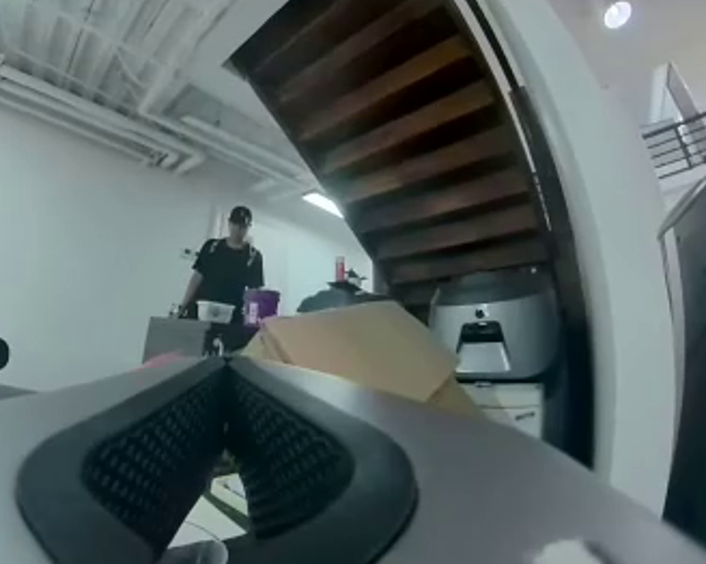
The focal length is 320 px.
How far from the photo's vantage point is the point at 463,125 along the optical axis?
5.623 ft

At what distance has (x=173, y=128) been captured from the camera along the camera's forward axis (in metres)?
1.91

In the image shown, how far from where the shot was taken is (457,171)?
1.92 m

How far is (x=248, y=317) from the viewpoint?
1344 mm

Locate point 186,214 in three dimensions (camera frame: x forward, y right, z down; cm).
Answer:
(260.1, -147.2, -57.9)

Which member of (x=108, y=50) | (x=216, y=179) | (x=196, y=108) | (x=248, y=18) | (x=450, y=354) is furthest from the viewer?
(x=216, y=179)

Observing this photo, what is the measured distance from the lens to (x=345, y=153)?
2.03 m

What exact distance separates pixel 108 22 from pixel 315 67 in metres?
1.38

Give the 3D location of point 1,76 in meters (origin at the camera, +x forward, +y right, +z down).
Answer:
(0.993, -2.234, -1.289)

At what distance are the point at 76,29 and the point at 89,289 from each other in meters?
1.92

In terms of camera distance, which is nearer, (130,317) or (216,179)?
(130,317)

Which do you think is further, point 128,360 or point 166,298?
point 166,298

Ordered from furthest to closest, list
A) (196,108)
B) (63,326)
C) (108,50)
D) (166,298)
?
(166,298)
(196,108)
(63,326)
(108,50)

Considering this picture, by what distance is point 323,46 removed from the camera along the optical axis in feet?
5.02

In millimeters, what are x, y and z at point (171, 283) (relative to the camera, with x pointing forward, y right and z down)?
(2467, -1501, 62)

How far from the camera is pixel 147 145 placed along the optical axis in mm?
1979

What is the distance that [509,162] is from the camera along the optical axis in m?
1.83

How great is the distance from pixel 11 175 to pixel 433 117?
2.86 m

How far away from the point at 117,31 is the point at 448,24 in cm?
197.5

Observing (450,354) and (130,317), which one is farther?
(130,317)

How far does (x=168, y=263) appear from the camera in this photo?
2456 millimetres

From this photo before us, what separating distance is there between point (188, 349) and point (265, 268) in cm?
237.8

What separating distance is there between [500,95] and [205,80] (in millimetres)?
1688
